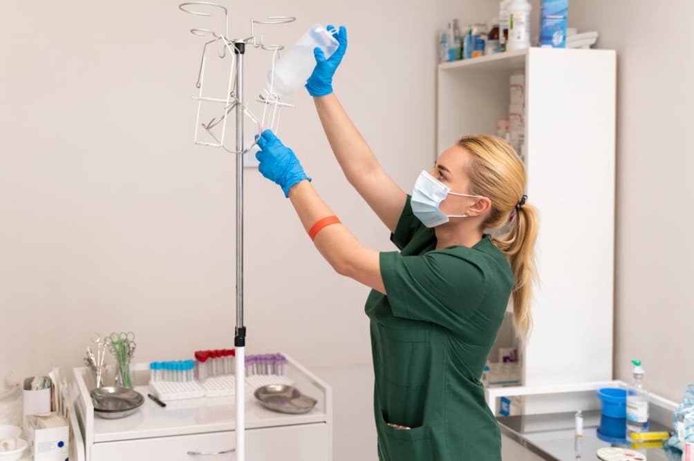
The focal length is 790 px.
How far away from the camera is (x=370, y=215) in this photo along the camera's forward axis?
9.80ft

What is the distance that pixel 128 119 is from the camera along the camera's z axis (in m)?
2.66

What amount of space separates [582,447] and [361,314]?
103cm

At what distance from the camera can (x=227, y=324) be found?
2801 millimetres

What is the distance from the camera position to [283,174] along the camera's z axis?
63.9 inches

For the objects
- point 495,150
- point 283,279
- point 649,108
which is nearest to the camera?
point 495,150

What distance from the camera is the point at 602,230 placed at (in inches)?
101

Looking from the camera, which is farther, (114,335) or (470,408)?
(114,335)

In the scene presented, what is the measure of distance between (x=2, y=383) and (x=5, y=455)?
569 millimetres

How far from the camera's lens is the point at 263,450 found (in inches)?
85.9

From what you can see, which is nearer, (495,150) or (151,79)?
(495,150)

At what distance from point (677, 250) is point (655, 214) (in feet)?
0.47

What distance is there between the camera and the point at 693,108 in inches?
89.0

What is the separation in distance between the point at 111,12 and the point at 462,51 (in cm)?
125

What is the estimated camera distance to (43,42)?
254cm

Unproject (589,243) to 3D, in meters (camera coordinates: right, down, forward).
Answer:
(0.79, 0.04, 2.55)

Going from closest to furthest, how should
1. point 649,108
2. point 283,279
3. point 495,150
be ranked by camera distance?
1. point 495,150
2. point 649,108
3. point 283,279

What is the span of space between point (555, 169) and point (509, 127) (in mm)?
396

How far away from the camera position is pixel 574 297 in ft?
8.32

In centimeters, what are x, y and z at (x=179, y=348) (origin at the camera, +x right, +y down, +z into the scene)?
(-59, 41, 275)

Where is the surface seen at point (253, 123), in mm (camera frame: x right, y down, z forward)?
(-335, -385, 2814)

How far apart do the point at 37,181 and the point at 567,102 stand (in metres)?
1.73
